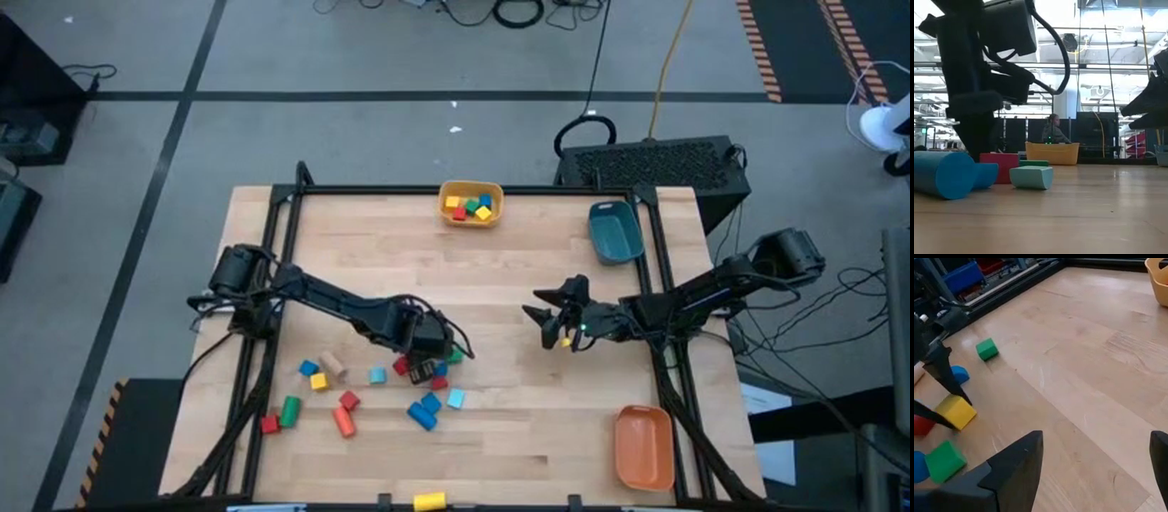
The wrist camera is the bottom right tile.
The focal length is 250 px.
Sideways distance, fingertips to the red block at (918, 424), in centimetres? Left by 20.8 centimetres
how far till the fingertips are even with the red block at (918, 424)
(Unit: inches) About 7.4 inches
